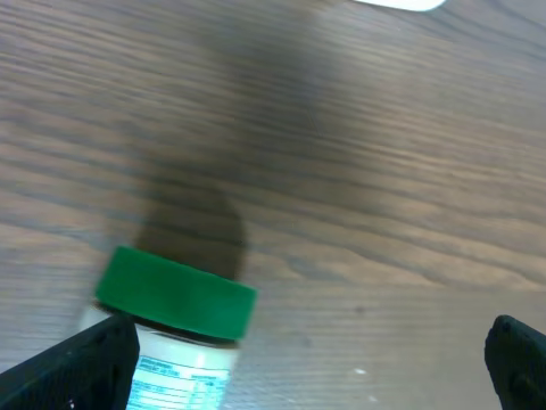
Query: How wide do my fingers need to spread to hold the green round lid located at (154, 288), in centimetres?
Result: I'd say 2.3cm.
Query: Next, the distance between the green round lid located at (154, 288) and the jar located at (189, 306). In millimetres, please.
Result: The distance is about 15mm.
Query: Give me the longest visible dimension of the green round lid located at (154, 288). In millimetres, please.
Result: 58mm.
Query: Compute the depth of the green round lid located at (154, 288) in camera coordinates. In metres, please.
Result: It's roughly 0.137m from the lens.
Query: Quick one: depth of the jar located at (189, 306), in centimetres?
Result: Around 14.0cm.
